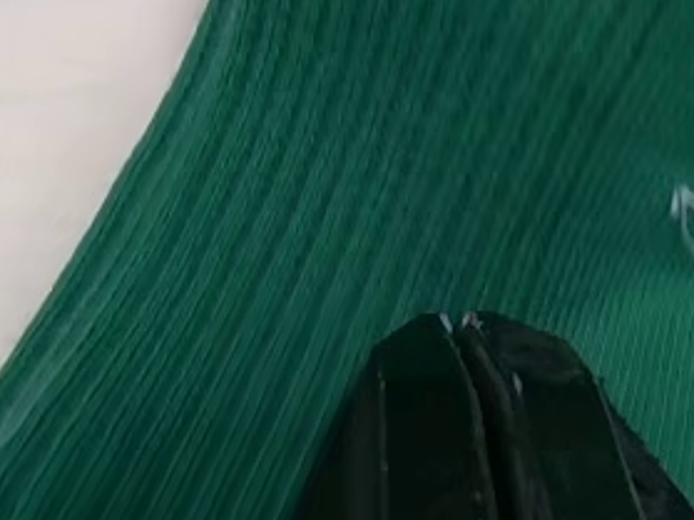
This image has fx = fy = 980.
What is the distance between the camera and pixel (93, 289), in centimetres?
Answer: 9.7 centimetres
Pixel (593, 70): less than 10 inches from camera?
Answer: yes
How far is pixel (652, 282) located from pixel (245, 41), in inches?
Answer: 2.0 inches
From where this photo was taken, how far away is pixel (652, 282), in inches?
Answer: 4.2 inches
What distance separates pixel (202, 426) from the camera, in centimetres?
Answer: 8.8 centimetres
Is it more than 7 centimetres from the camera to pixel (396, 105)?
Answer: yes
